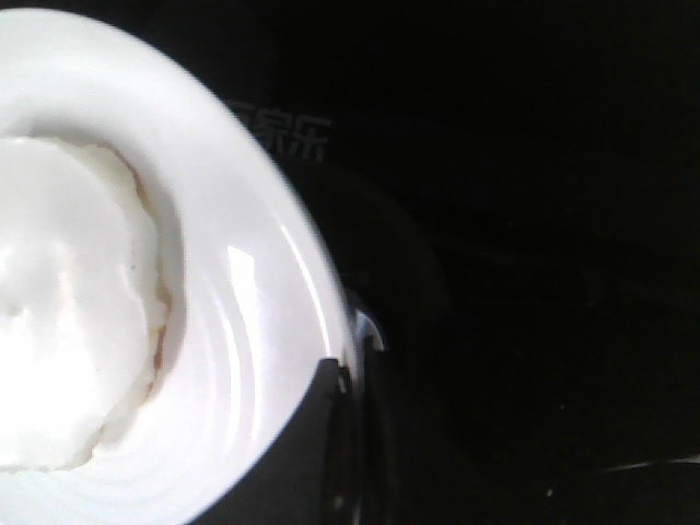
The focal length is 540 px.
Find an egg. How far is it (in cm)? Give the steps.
Location: (66, 329)
Edge pixels: (84, 147), (84, 463)
Size in the image = 463 - 147 = 316 px
Real size ≈ 8.1 cm
Distance = focal length × real size / size in the image = 540 × 8.1 / 316 = 13.8 cm
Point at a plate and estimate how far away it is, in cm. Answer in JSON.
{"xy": [242, 329], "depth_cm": 12.9}
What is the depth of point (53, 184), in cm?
13.2
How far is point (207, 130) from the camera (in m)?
0.12
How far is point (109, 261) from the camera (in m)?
0.13
